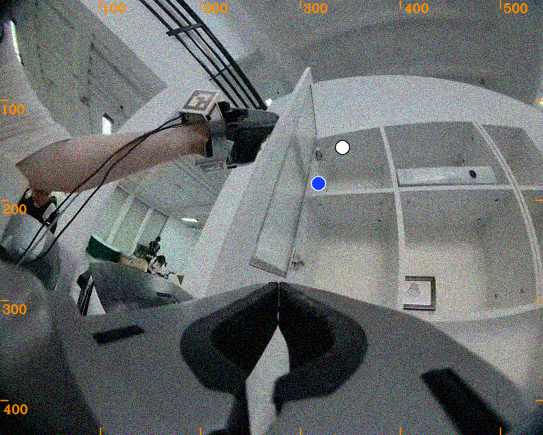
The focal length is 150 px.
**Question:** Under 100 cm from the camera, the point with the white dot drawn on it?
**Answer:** yes

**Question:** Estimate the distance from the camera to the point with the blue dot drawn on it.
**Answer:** about 58.9 cm

